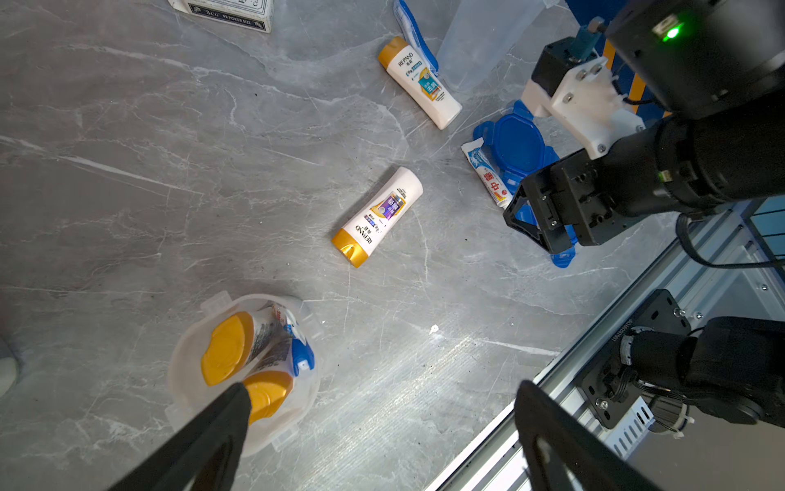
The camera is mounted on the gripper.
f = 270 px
Which direction along the image's vertical axis must the gripper shift to point at the toothbrush near (414,34)?
Up
Compute the distance along the gripper's forward axis from the finger tips to the toothbrush near (414,34). In mm, please. Roughly is fine.
376mm
how far left or right do the fingers have to go to be in line with the toothbrush near (414,34)
In mm, please. Roughly is fine.
Right by 41mm
